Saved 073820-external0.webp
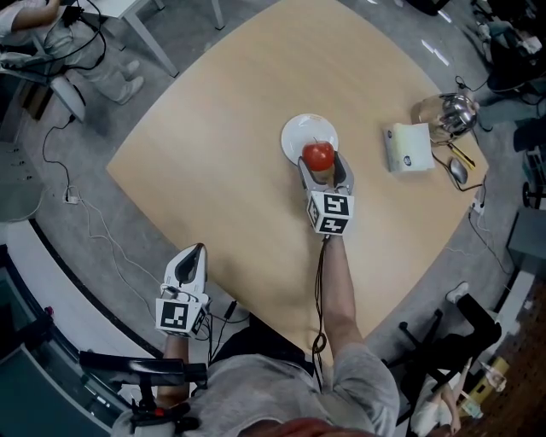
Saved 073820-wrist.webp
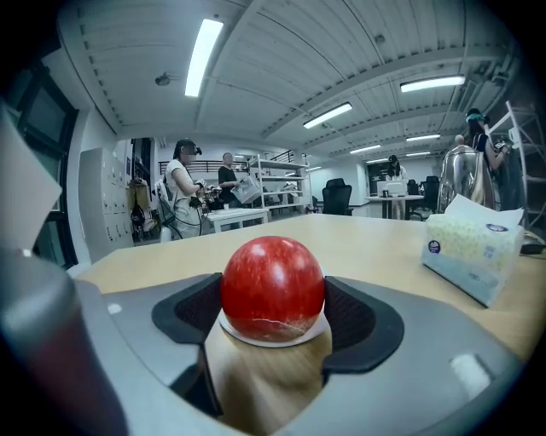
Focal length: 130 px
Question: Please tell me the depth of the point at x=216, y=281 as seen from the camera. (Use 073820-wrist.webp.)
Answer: 0.08 m

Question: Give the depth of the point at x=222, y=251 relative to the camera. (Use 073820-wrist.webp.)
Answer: 0.32 m

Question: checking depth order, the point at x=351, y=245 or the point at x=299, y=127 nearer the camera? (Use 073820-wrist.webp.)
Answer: The point at x=351, y=245

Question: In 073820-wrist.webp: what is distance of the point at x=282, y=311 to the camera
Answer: 0.06 m

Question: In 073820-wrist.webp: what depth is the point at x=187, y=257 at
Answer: 0.28 m

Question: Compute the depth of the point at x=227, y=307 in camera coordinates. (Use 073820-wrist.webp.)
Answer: 0.07 m

